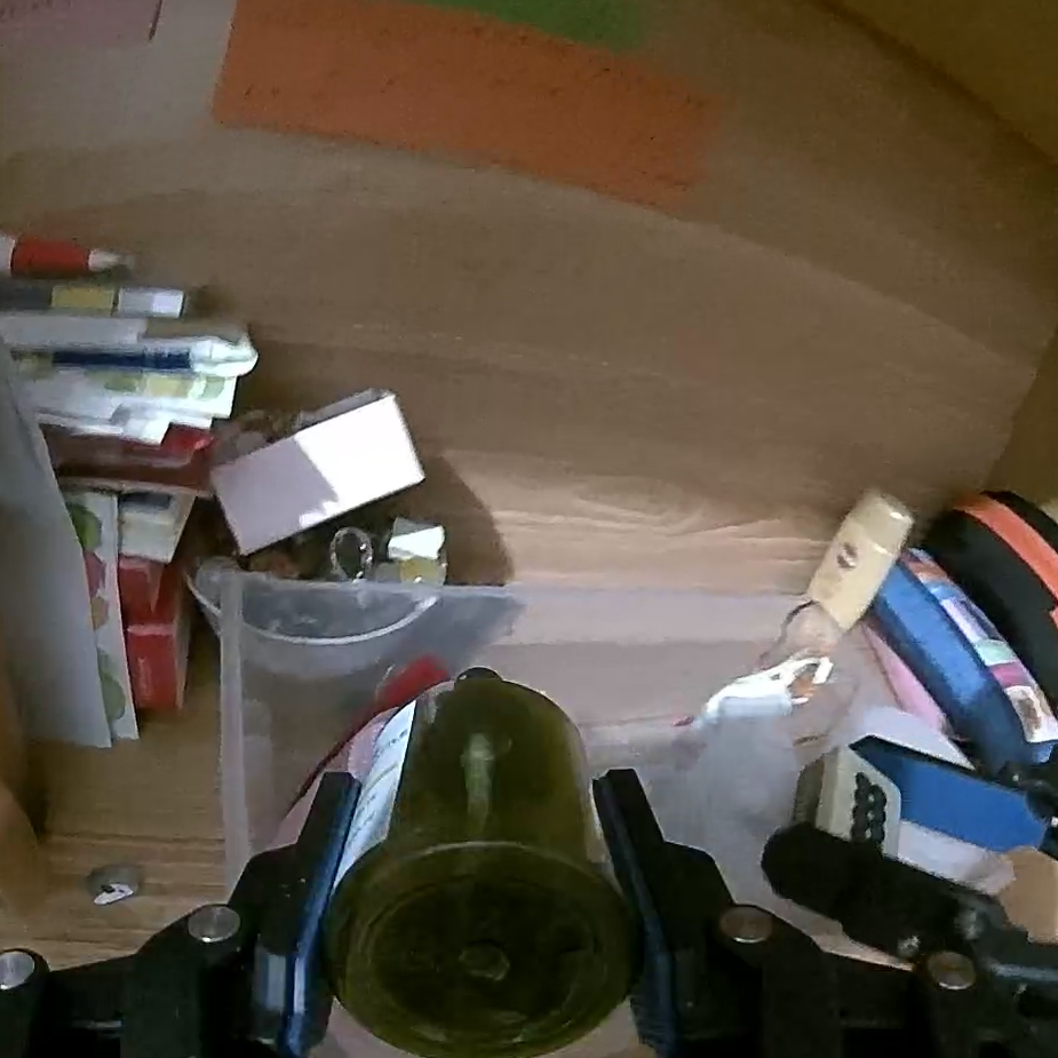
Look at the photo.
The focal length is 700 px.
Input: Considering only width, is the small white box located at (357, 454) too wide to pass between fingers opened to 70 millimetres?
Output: No
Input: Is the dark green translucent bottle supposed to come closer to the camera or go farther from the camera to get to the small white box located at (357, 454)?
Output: Farther
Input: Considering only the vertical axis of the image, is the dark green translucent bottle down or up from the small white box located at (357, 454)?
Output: Down
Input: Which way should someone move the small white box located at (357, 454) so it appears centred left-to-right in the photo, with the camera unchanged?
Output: Right
